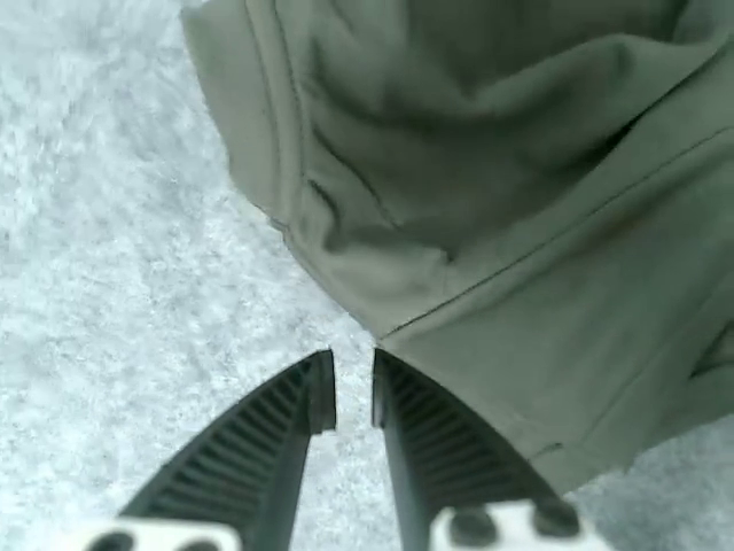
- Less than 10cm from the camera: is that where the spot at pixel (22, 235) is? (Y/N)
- N.
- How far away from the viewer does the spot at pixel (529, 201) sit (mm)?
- Roughly 166mm.
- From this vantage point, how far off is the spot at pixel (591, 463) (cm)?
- Roughly 19cm.
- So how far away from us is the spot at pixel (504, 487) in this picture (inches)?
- Roughly 3in.
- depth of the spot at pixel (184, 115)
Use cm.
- Roughly 18cm.
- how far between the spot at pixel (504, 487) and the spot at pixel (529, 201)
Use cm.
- Roughly 10cm.
